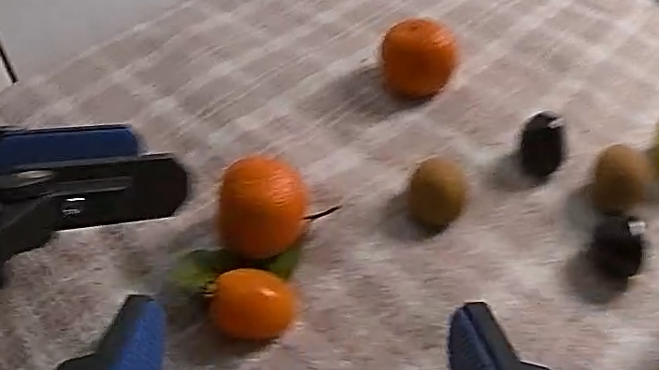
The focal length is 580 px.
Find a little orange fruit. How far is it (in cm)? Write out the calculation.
Pixel: (262, 194)
Edge pixels: (218, 208), (306, 208)
Size in pixels = 306 - 218 = 88 px
True size ≈ 3.2 cm
Distance = focal length · true size / size in pixels = 580 · 3.2 / 88 = 21.1 cm
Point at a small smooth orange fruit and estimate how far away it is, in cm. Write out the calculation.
Pixel: (418, 51)
Edge pixels: (419, 19), (419, 98)
Size in pixels = 98 - 19 = 79 px
True size ≈ 3.9 cm
Distance = focal length · true size / size in pixels = 580 · 3.9 / 79 = 28.6 cm
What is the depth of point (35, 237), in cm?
12.8
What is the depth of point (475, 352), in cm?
10.0
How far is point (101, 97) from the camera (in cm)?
31.4
